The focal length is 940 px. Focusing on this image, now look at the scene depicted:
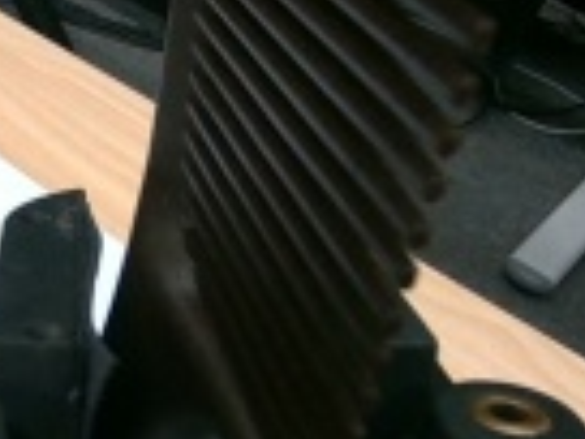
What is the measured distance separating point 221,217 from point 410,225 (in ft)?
0.096

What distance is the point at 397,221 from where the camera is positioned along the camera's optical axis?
2.53 inches

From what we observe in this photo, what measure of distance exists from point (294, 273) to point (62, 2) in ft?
5.318

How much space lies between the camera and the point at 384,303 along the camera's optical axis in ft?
0.217

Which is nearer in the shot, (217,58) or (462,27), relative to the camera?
(462,27)

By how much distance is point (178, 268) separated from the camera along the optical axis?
9.5cm

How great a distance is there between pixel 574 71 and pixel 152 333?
186.3 centimetres

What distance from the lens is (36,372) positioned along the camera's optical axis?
0.254 ft

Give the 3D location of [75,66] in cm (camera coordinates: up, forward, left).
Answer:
(7.1, 42.5, 10.1)

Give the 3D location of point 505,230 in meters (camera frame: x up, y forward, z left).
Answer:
(-0.016, 1.480, -0.303)

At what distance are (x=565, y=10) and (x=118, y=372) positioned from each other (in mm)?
1871

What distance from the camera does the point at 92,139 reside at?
1.258 ft

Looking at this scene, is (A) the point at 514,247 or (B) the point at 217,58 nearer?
(B) the point at 217,58

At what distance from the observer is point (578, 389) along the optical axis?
34.8 cm

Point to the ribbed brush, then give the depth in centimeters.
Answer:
(341,105), 6.8 centimeters

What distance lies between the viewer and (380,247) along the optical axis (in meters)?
0.066

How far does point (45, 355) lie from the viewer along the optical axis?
0.256 feet
